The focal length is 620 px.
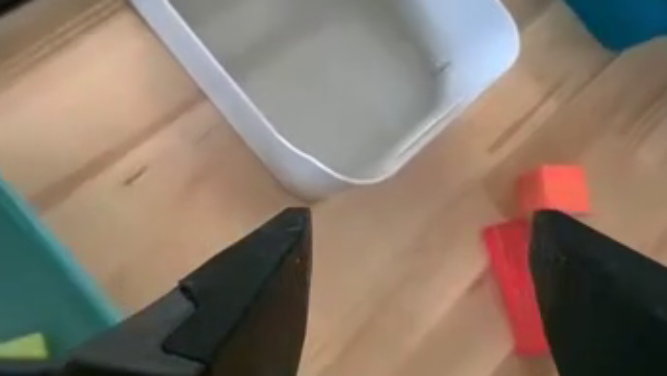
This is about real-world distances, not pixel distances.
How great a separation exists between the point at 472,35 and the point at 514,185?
0.10 meters

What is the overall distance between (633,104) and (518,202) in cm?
13.2

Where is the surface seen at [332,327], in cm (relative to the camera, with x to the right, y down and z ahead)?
(0.0, 7.2, 33.2)

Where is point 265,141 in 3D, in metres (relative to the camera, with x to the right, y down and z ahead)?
(-0.033, -0.024, 0.308)

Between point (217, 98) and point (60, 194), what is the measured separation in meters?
0.09

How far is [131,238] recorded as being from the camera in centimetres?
31.6

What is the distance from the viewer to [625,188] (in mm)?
414

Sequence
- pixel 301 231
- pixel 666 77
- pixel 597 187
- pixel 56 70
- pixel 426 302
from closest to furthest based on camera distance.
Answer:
pixel 301 231 < pixel 56 70 < pixel 426 302 < pixel 597 187 < pixel 666 77

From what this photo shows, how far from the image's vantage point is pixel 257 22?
1.179 feet

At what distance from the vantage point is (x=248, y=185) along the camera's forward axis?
339 mm

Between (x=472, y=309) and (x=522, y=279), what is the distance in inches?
1.37

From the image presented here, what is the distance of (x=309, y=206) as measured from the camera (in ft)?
1.14

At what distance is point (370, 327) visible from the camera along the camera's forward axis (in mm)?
338

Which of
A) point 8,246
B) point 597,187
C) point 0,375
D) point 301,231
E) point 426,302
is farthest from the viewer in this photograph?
point 597,187

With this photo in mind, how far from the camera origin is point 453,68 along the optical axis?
0.37 meters

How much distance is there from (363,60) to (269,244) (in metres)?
0.30

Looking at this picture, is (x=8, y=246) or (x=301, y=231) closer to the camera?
(x=301, y=231)

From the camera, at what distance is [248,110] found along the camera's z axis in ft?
0.98

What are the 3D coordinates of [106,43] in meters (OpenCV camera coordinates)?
(-0.120, -0.077, 0.333)

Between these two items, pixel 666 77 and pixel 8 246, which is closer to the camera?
pixel 8 246

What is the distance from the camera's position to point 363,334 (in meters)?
0.34

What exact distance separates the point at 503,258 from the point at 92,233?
221mm

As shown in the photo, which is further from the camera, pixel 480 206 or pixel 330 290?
pixel 480 206
